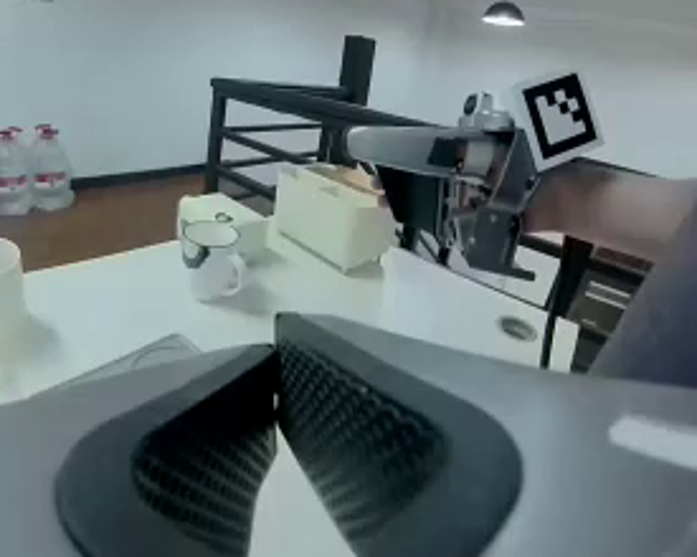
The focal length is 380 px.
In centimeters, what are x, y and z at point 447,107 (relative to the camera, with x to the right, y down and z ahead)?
(154.0, -239.9, 530.6)

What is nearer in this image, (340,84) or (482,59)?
(340,84)

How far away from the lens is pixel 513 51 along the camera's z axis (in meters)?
4.630

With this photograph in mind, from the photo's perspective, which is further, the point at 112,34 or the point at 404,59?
the point at 404,59

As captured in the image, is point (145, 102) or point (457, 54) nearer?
point (145, 102)

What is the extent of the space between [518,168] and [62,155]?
255.6 cm

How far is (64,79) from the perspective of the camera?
5.754 ft

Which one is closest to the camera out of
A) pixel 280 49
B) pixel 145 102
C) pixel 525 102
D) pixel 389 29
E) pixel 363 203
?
pixel 525 102

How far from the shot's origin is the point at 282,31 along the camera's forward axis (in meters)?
2.947

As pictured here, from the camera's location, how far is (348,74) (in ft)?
7.150

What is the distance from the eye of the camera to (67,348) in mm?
379

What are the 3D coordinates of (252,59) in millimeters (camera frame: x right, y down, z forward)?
(-786, -1854, 2841)

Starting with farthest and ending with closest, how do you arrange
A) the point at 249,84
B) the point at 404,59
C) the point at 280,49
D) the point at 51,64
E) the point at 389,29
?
the point at 404,59 > the point at 389,29 > the point at 280,49 > the point at 51,64 > the point at 249,84

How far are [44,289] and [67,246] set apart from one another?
5.498ft

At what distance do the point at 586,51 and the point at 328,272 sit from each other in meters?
5.459

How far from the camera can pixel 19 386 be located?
0.316 m

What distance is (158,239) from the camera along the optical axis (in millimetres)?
2040

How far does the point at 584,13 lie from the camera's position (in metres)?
3.966

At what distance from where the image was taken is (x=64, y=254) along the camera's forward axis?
1.673 meters

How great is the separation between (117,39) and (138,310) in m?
2.446

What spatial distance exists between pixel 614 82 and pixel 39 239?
6.087 metres

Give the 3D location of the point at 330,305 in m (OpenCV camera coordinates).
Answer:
(-0.026, 0.040, 0.595)

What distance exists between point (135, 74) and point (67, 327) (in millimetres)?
2510
